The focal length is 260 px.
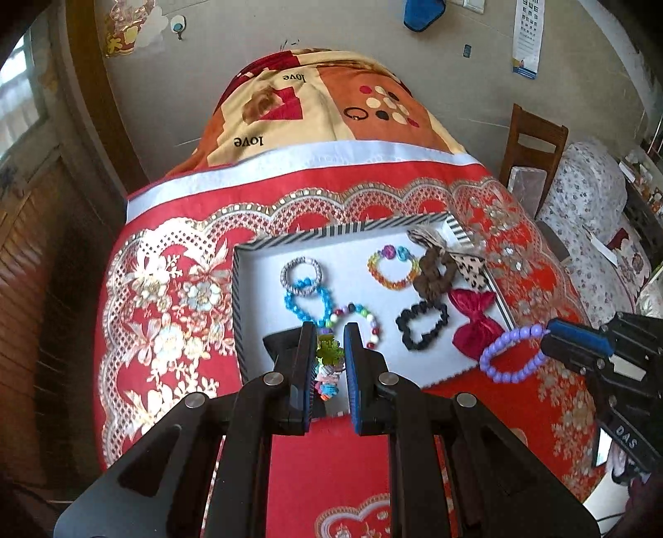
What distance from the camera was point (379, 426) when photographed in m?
0.068

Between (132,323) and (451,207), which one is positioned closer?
(132,323)

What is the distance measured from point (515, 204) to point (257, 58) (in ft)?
2.238

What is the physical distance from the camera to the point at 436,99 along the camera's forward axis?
631 mm

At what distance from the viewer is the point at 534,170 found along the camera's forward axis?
71.8cm

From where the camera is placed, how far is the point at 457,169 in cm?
44.6

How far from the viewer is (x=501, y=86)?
582 mm

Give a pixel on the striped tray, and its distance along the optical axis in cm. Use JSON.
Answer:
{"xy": [265, 241], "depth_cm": 32.8}

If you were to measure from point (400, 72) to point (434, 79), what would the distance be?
126 millimetres

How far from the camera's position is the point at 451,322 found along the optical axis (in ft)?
0.987

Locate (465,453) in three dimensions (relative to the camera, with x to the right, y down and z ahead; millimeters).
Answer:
(36, 47, 47)

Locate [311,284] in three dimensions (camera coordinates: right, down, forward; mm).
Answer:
(-22, 16, 327)

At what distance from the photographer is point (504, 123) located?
0.726m

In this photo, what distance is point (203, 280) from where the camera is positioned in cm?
33.2

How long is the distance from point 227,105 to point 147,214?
0.297 meters

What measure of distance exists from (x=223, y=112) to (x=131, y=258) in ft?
1.170

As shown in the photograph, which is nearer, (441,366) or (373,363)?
(373,363)

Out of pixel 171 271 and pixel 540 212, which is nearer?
pixel 171 271
